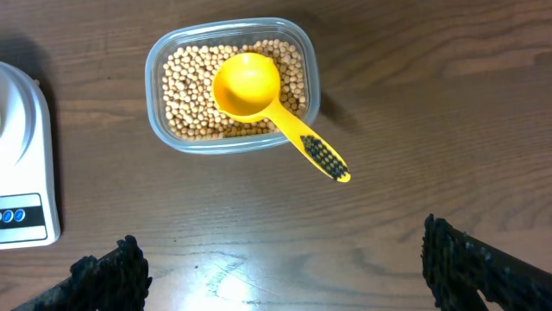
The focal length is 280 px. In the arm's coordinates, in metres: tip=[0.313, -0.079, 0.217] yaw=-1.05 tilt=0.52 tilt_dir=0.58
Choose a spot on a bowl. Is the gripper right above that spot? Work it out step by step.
Bowl: pixel (238, 33)
Going straight down, the gripper lands at: (280, 201)
Offset right in the picture: about -0.040 m
Offset up in the picture: about 0.164 m
Picture right, in the arm's axes = (cos(yaw), sin(yaw)) = (cos(-1.05), sin(-1.05)) = (0.498, -0.867)
Picture up, in the arm's axes = (-sin(yaw), cos(yaw)) = (0.867, 0.498)
Move = offset right * picture right + offset up * picture up = -0.040 * (0.498, -0.867) + 0.164 * (0.867, 0.498) = (0.122, 0.116) m
New position = tip + move = (0.313, -0.079) + (0.122, 0.116) = (0.435, 0.037) m
Length of the move = sqrt(0.122^2 + 0.116^2) = 0.168 m
Lined up (within 0.02 m)? 0.168 >= 0.02, so no
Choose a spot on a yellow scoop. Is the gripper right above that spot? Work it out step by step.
Yellow scoop: pixel (246, 83)
Going straight down, the gripper lands at: (280, 201)
Offset right in the picture: about -0.033 m
Offset up in the picture: about 0.117 m
Picture right, in the arm's axes = (cos(yaw), sin(yaw)) = (cos(-1.05), sin(-1.05)) = (0.498, -0.867)
Picture up, in the arm's axes = (-sin(yaw), cos(yaw)) = (0.867, 0.498)
Move = offset right * picture right + offset up * picture up = -0.033 * (0.498, -0.867) + 0.117 * (0.867, 0.498) = (0.085, 0.087) m
New position = tip + move = (0.313, -0.079) + (0.085, 0.087) = (0.398, 0.008) m
Length of the move = sqrt(0.085^2 + 0.087^2) = 0.122 m
Lined up (within 0.02 m)? 0.122 >= 0.02, so no
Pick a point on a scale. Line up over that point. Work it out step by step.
Scale: pixel (29, 220)
Going straight down, the gripper lands at: (280, 201)
Offset right in the picture: about -0.285 m
Offset up in the picture: about -0.023 m
Picture right, in the arm's axes = (cos(yaw), sin(yaw)) = (cos(-1.05), sin(-1.05)) = (0.498, -0.867)
Picture up, in the arm's axes = (-sin(yaw), cos(yaw)) = (0.867, 0.498)
Move = offset right * picture right + offset up * picture up = -0.285 * (0.498, -0.867) + (-0.023) * (0.867, 0.498) = (-0.162, 0.236) m
New position = tip + move = (0.313, -0.079) + (-0.162, 0.236) = (0.151, 0.157) m
Length of the move = sqrt((-0.162)^2 + 0.236^2) = 0.286 m
Lined up to begin with (within 0.02 m)? 0.286 >= 0.02, so no
